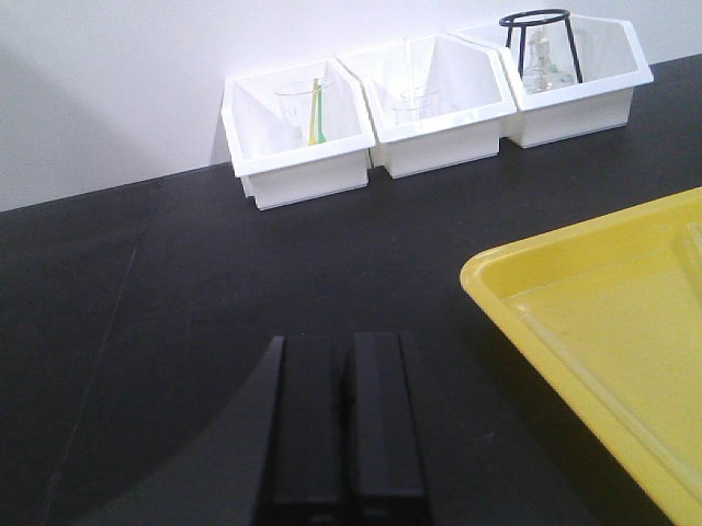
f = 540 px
how far away is the surface at [171, 441] from the camera in this shot -> The camera sees the surface at [171, 441] at a depth of 34.1 centimetres.
Depth estimate for the surface at [392, 64], please. -> The estimated depth of the surface at [392, 64] from the camera is 77.1 centimetres.
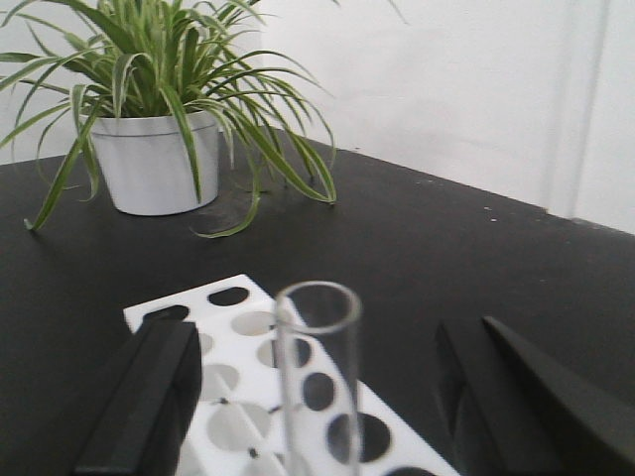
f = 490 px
how far away is the surface at [17, 421] from the camera in this shot -> The camera sees the surface at [17, 421] at a depth of 31.2 centimetres.
Depth estimate for the surface at [254, 439], please. -> The estimated depth of the surface at [254, 439] from the camera is 17.6 centimetres.
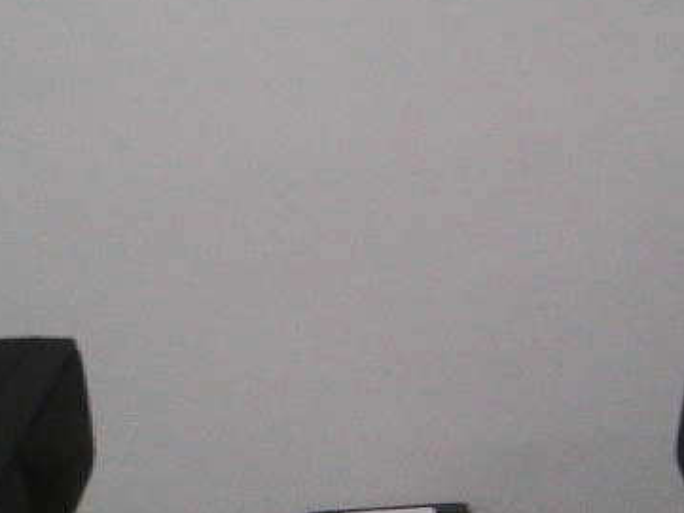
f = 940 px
how far away is the surface at [423, 294] from the camera in this shot -> The camera sees the surface at [423, 294] at a depth of 83.2 centimetres.
Depth estimate for the surface at [326, 483], please. -> The estimated depth of the surface at [326, 483] from the camera is 87.5 centimetres.
